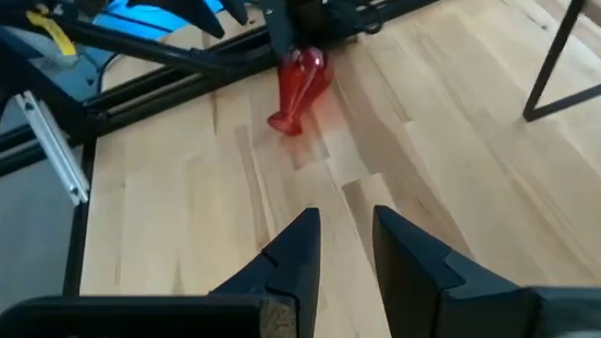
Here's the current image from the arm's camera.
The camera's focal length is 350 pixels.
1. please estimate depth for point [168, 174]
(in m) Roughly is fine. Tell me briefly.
Looking through the camera, point [168, 174] is about 0.46 m away.
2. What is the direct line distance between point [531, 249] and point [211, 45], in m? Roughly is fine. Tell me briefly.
The estimated distance from point [211, 45] to point [531, 249] is 0.52 m.
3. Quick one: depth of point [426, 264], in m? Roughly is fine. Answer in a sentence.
Seen from the camera, point [426, 264] lies at a depth of 0.07 m.
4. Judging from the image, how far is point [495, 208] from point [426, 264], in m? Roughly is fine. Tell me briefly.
The distance of point [495, 208] from point [426, 264] is about 0.30 m.
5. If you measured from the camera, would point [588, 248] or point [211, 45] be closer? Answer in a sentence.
When point [588, 248] and point [211, 45] are compared by distance to the camera, the closer is point [588, 248].
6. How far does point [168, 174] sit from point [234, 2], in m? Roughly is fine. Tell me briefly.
As the crow flies, point [234, 2] to point [168, 174] is 0.25 m.
